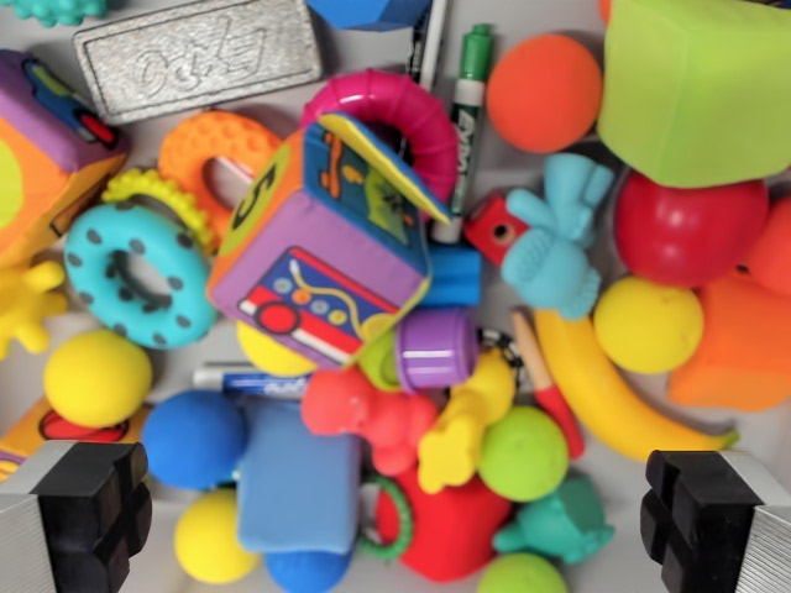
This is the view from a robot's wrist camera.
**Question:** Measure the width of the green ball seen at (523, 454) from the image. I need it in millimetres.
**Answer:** ~59mm.

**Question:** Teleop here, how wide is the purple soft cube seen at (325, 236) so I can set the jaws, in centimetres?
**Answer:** ~10.2cm.

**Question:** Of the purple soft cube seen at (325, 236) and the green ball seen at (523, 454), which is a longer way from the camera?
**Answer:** The green ball.

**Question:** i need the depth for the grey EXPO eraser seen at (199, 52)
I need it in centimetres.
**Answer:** ~34.2cm.

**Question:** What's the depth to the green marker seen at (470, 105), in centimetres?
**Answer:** ~35.8cm.

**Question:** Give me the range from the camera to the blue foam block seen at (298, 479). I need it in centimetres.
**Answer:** ~40.8cm.

